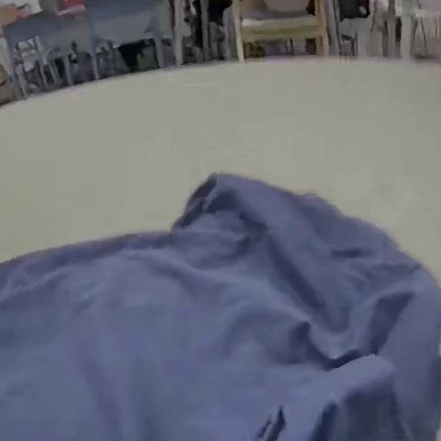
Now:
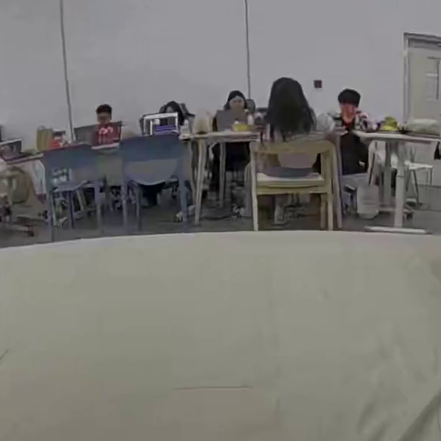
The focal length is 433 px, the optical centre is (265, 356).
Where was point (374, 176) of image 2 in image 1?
[376, 22]
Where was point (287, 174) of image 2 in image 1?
[276, 17]
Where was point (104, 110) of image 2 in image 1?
out of view
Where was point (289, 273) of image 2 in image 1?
[260, 100]
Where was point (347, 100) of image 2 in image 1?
out of view
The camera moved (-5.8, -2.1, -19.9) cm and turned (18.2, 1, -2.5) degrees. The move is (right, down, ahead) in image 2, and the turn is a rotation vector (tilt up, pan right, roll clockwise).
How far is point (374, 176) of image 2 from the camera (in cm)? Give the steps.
Same point in image 1: (376, 22)
Lens distortion: too large to triangulate
Depth by eye ≈ 407.4 cm
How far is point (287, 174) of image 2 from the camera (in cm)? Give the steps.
Same point in image 1: (276, 17)
Lens distortion: too large to triangulate
Depth by eye ≈ 283.4 cm
